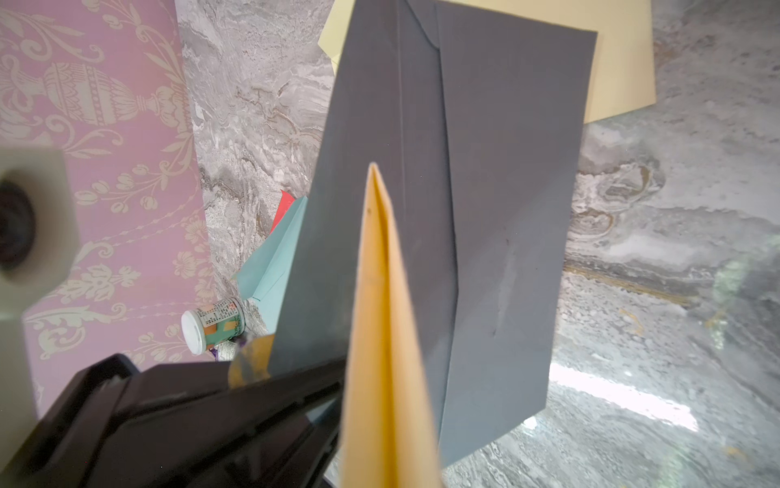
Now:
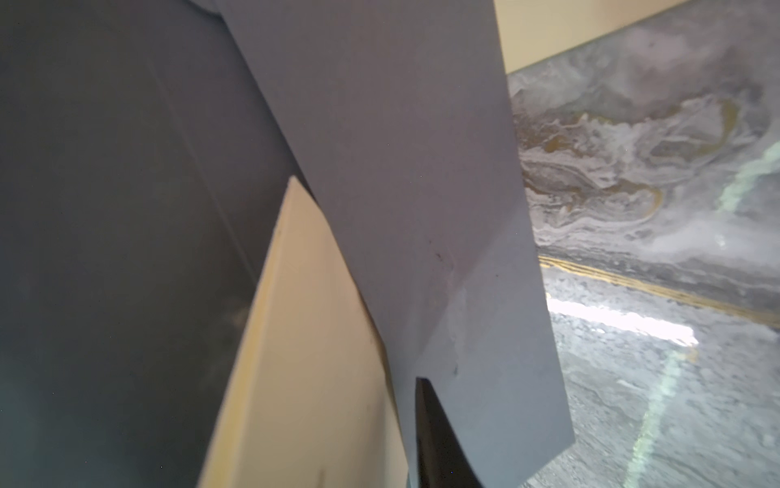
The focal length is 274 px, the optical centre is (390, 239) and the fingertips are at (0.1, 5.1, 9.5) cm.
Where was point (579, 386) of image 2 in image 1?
[565, 361]
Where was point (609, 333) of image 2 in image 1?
[585, 316]
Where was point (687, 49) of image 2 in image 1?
[620, 138]
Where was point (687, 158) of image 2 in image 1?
[625, 197]
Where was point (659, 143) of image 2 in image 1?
[609, 187]
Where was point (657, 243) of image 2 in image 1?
[612, 249]
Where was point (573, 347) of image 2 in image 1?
[560, 329]
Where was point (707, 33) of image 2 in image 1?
[630, 131]
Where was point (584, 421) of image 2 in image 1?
[569, 393]
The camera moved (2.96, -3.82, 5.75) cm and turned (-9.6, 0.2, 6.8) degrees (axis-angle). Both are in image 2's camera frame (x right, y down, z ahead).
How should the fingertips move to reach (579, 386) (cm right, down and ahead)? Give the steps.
In image 1: (565, 361)
Lens distortion: small
Corrected for the turn = (565, 361) rotated by (9.6, -0.2, -6.8) degrees = (565, 289)
Shift in y = 289 - 386 = -97 px
Pixels from centre = 289 - 239 = 50 px
Depth = (focal length * move down - pixels from centre * move ahead) / shift = (274 * (-3.82) - 50 * 5.75) / (-97) = (-1046.68 - 287.5) / (-97) = -1334.18 / (-97) = 13.8 cm
Right of the camera ≈ 9.6 cm
Down from the camera ≈ 6.9 cm
Offset = (right, down, depth) - fingertips = (9.6, 6.9, 13.8) - (0.1, 5.1, 9.5) = (9.5, 1.8, 4.3) cm
Would the fingertips close on that exact spot? no
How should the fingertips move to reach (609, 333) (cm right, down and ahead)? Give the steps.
In image 1: (585, 316)
Lens distortion: small
Corrected for the turn = (585, 316) rotated by (9.6, -0.2, -6.8) degrees = (584, 246)
Shift in y = 246 - 333 = -87 px
Pixels from centre = 246 - 239 = 7 px
Depth = (focal length * move down - pixels from centre * move ahead) / shift = (274 * (-3.82) - 7 * 5.75) / (-87) = (-1046.68 - 40.25) / (-87) = -1086.93 / (-87) = 12.5 cm
Right of the camera ≈ 10.0 cm
Down from the camera ≈ 4.0 cm
Offset = (right, down, depth) - fingertips = (10.0, 4.0, 12.5) - (0.1, 5.1, 9.5) = (9.9, -1.1, 3.0) cm
Would the fingertips close on that exact spot? no
